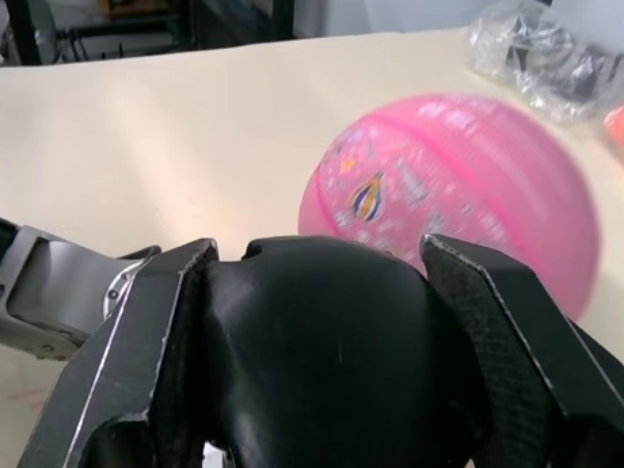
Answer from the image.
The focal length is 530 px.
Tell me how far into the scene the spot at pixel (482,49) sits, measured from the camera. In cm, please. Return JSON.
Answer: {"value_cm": 73.6}
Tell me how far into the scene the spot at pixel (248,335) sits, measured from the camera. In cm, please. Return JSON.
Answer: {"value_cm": 7.1}
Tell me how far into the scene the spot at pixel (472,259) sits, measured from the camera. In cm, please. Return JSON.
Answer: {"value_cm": 8.1}
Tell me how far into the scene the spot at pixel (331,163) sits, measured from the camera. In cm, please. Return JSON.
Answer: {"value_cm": 30.3}
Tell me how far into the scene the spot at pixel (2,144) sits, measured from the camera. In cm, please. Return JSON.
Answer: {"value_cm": 53.2}
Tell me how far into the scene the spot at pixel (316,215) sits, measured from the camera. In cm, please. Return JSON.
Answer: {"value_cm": 29.3}
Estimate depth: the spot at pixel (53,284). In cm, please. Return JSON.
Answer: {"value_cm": 26.3}
